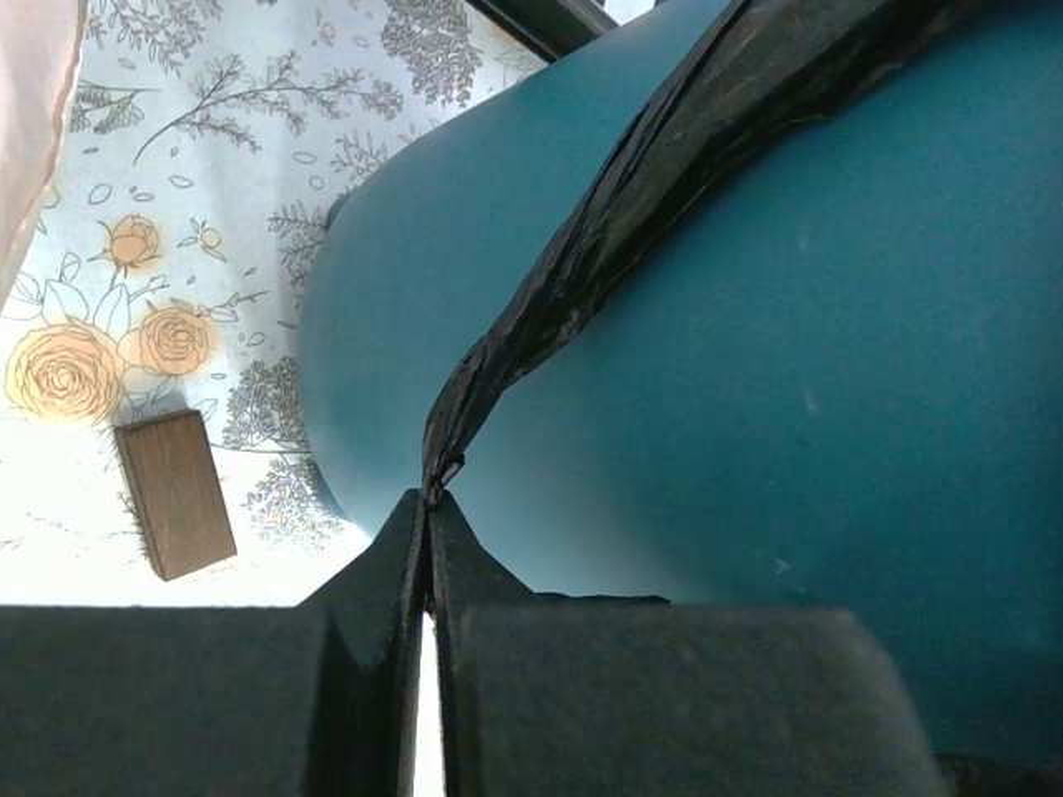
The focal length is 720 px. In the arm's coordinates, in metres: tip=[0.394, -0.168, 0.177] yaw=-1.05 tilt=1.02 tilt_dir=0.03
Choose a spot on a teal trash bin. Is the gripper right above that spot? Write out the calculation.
Teal trash bin: pixel (831, 424)
Where the gripper would land: (188, 448)
Gap right in the picture ≈ 0.008 m
Gap up in the picture ≈ 0.018 m
Picture right, in the arm's axes = (cos(yaw), sin(yaw)) = (cos(-1.05), sin(-1.05)) = (0.498, -0.867)
Picture up, in the arm's axes = (-sin(yaw), cos(yaw)) = (0.867, 0.498)
Move = gap right × picture right + gap up × picture up = 0.008 × (0.498, -0.867) + 0.018 × (0.867, 0.498) = (0.020, 0.002) m
New position = tip + move = (0.394, -0.168) + (0.020, 0.002) = (0.414, -0.166) m
Length of the move = √(0.020² + 0.002²) = 0.02010 m
Lined up (within 0.02 m)? 0.02010 ≥ 0.02, so no
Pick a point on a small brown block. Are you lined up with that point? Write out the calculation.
Small brown block: pixel (165, 452)
Where the gripper would land: (188, 448)
Gap right in the picture ≈ -0.009 m
Gap up in the picture ≈ -0.001 m
Picture right, in the arm's axes = (cos(yaw), sin(yaw)) = (cos(-1.05), sin(-1.05)) = (0.498, -0.867)
Picture up, in the arm's axes = (-sin(yaw), cos(yaw)) = (0.867, 0.498)
Move = gap right × picture right + gap up × picture up = -0.009 × (0.498, -0.867) + (-0.001) × (0.867, 0.498) = (-0.005, 0.007) m
New position = tip + move = (0.394, -0.168) + (-0.005, 0.007) = (0.389, -0.161) m
Length of the move = √((-0.005)² + 0.007²) = 0.009 m
Lined up (within 0.02 m)? 0.009 < 0.02, so yes
